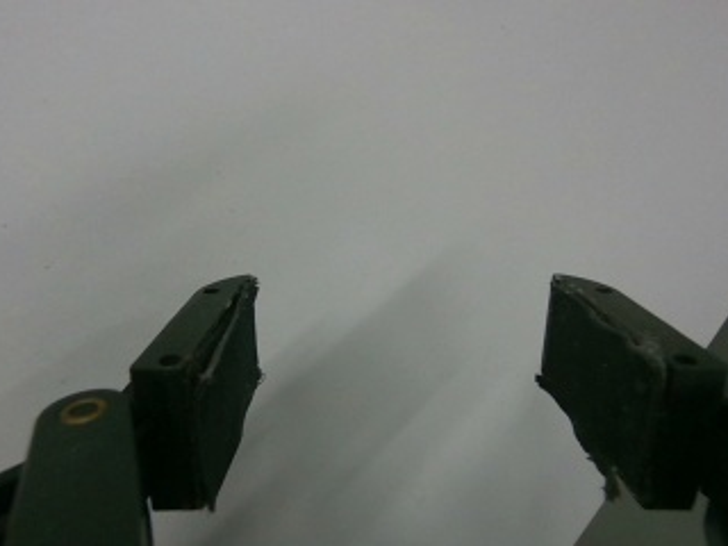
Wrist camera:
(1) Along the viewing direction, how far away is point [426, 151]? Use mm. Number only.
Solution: 174
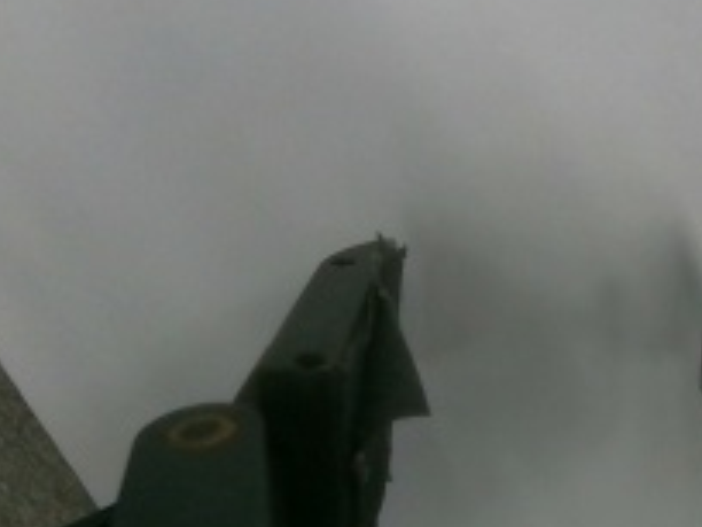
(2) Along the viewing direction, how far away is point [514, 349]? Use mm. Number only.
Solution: 128
